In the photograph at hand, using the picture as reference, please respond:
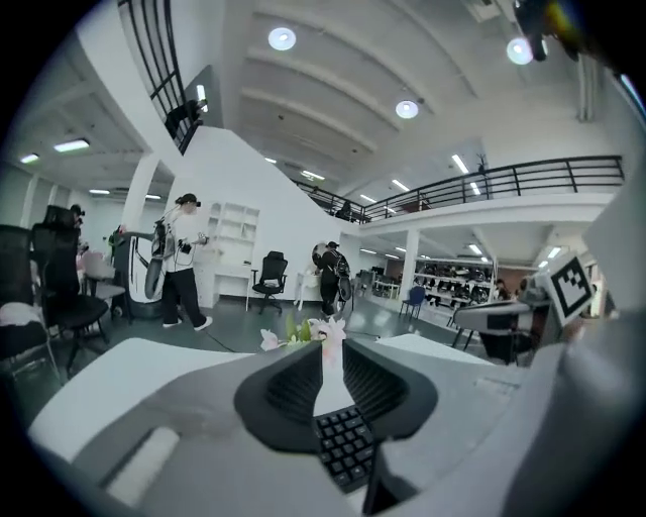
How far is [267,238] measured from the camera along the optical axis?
9.255ft

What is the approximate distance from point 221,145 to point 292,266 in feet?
9.42

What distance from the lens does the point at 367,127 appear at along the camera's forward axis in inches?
147.50

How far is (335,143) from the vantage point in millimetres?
4530

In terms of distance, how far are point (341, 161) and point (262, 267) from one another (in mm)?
5126

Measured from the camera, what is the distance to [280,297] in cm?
300.5

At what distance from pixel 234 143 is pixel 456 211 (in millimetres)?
4726

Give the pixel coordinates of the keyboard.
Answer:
(345, 449)

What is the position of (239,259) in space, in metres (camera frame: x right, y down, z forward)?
(-1.605, -0.048, 2.592)

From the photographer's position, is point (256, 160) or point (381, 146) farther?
point (381, 146)

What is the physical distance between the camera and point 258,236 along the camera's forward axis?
2735 millimetres

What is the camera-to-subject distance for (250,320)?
6.631ft

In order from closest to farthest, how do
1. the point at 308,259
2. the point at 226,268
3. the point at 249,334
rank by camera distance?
the point at 249,334
the point at 226,268
the point at 308,259

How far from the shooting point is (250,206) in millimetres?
2611

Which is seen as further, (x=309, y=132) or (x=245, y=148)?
(x=309, y=132)

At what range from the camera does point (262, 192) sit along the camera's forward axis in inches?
106.35

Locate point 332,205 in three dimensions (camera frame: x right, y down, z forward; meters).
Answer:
(0.194, -1.816, 4.741)

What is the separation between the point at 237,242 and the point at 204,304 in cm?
121.2
